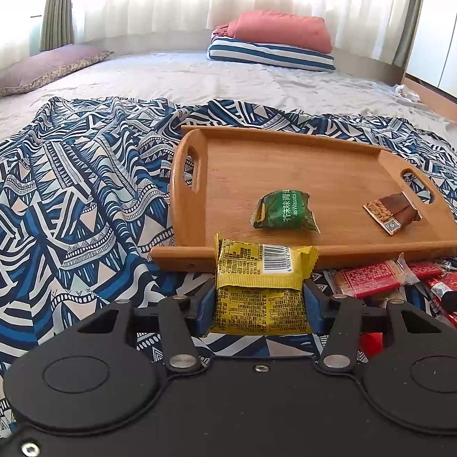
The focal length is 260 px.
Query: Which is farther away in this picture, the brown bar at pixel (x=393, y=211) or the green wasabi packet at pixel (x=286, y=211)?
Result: The brown bar
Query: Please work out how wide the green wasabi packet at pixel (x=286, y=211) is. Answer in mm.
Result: 53 millimetres
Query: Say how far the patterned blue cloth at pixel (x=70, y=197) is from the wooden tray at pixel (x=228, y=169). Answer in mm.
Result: 199 millimetres
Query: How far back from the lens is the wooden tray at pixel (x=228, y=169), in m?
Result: 0.323 metres
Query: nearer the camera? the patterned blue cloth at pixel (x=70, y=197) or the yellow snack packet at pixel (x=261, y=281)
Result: The yellow snack packet
